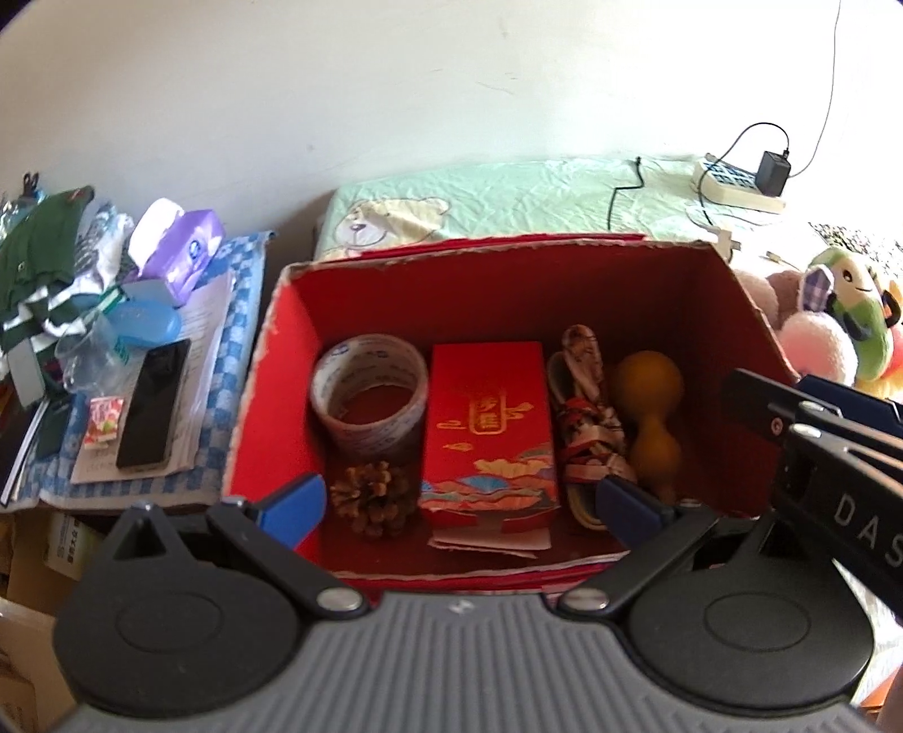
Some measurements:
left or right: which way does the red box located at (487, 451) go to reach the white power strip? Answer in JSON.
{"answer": "right"}
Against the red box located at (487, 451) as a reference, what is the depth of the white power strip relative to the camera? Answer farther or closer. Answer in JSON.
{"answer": "farther"}
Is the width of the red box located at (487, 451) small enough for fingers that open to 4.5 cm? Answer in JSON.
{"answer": false}
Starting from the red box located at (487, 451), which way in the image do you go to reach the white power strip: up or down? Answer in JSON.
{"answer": "up"}
